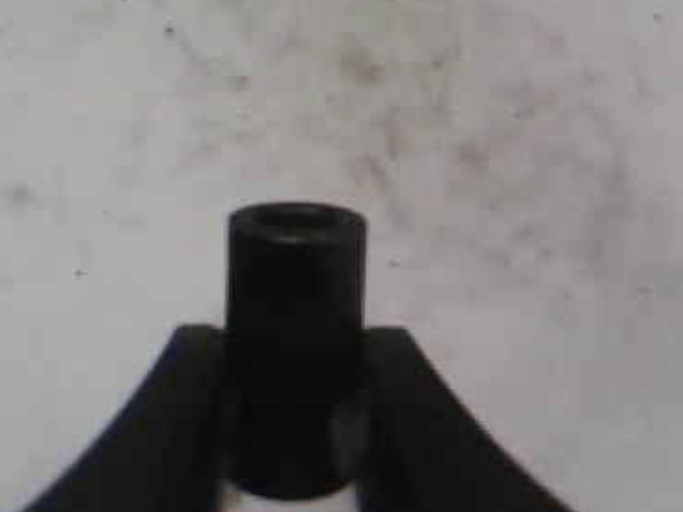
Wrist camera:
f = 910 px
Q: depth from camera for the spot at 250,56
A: 33.1 cm
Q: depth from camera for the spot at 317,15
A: 33.8 cm
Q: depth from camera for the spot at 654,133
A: 35.0 cm
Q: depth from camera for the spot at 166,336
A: 31.1 cm
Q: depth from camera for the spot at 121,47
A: 32.4 cm
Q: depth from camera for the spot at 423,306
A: 32.6 cm
